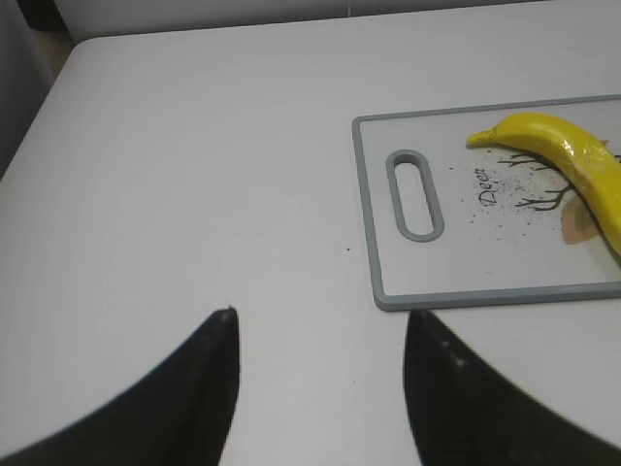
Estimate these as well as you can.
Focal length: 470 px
- Determine how far the end effector tips are from the banana. Report lengths in cm. Roughly is fine. Say it as you would aloud.
- thirty-eight centimetres
